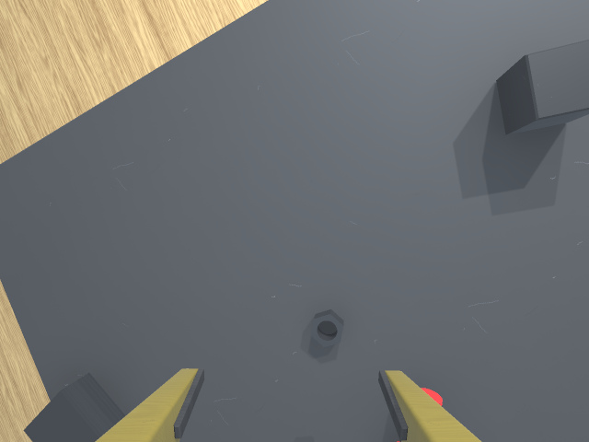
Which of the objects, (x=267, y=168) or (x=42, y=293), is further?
(x=42, y=293)

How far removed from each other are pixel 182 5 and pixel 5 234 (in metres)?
1.077

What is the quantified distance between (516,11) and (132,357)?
28.8 centimetres

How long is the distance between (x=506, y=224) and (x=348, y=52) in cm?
12.2

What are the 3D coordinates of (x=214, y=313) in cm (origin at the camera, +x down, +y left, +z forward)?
(5.5, 4.8, 18.8)

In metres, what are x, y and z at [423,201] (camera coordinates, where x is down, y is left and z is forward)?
(-0.010, -0.068, 0.165)

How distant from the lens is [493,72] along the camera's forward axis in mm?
157

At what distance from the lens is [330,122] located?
0.565ft

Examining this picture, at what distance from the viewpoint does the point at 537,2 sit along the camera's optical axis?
0.153 m

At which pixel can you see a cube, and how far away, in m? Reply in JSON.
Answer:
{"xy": [546, 88], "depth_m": 0.129}

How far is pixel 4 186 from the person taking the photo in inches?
8.32

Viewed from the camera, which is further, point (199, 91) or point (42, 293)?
point (42, 293)

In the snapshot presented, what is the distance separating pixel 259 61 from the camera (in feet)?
0.584

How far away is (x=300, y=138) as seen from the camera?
0.576ft

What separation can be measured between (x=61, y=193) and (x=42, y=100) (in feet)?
4.080

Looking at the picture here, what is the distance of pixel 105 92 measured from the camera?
3.513 ft

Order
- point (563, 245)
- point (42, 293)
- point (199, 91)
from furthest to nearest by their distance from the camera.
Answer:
point (42, 293), point (199, 91), point (563, 245)

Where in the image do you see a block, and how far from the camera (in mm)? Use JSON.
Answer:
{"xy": [75, 414], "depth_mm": 183}

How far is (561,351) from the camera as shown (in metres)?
0.157
